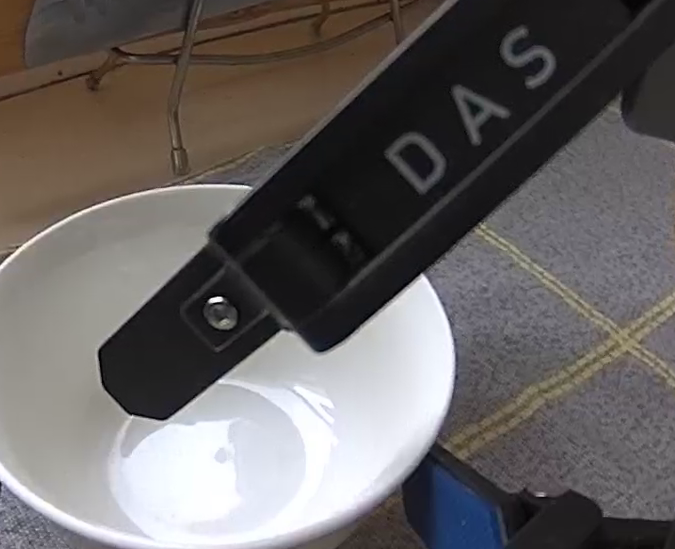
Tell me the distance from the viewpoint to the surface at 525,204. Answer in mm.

300 mm or so.

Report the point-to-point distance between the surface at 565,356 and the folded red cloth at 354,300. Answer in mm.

I can't spot any folded red cloth.

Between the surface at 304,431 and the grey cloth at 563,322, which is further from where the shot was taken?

My answer is the grey cloth at 563,322.

